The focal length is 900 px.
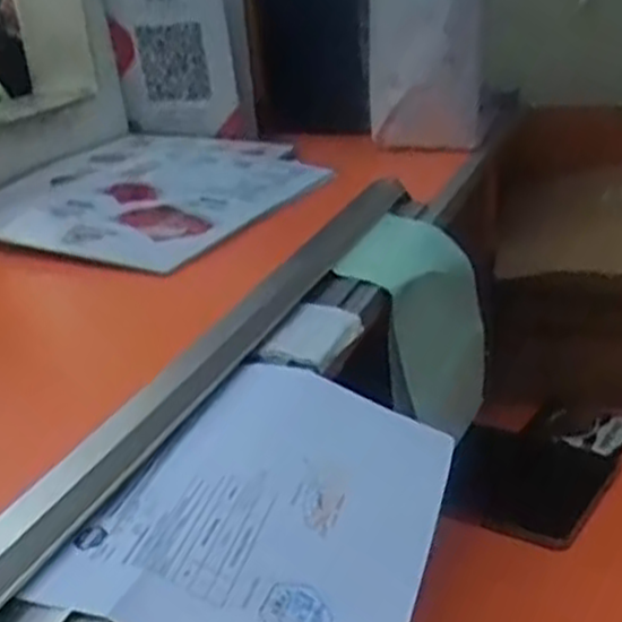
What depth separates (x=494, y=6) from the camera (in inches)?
42.75

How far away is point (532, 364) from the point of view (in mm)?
1110

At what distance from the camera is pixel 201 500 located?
405mm

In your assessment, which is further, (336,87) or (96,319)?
(336,87)

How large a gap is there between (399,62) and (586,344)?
0.395 m

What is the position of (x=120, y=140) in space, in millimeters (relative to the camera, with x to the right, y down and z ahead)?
(-214, -191, 1036)

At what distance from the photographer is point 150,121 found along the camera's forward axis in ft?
3.557

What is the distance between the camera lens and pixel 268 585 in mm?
375

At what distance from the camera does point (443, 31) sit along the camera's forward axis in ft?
3.171

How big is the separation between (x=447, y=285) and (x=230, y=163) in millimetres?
323

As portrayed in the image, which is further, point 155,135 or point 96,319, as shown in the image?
point 155,135

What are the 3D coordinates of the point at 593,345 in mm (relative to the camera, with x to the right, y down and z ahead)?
(338, 41, 1064)

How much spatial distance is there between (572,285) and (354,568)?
0.654 meters

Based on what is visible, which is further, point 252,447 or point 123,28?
point 123,28

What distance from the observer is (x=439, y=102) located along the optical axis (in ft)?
3.419

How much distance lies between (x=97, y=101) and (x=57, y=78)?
0.059 metres

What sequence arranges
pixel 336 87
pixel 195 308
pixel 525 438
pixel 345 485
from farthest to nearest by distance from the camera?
pixel 336 87, pixel 525 438, pixel 195 308, pixel 345 485

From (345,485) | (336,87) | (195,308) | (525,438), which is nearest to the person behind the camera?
(345,485)

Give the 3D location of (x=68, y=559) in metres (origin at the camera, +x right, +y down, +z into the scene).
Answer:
(-0.099, 0.101, 0.366)

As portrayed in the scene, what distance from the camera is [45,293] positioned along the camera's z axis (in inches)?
28.62

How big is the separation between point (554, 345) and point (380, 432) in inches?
25.75

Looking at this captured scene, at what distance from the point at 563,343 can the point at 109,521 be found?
78.4 centimetres

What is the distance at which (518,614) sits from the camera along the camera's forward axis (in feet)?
2.853
